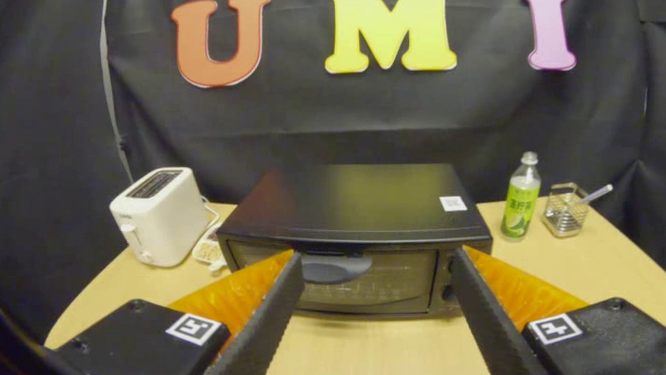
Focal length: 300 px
distance from camera to the spot at pixel <327, 313> (cm)? A rough figure will do. Just the number.
42

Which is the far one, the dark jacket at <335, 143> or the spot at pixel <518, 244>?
Not found.

In this picture, how far from the camera is the toaster oven at <354, 237> (cm)? A rough figure will do. Just the number.
33

Would you say the spot at pixel <340, 342> or the spot at pixel <366, 110> is farther from the camera?
spot at pixel <366, 110>

